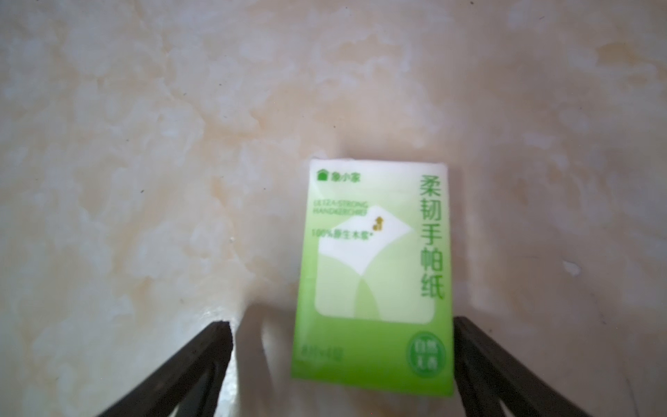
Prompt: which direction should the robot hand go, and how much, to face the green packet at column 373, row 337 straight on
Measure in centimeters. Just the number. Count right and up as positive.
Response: (+1.2, +2.1)

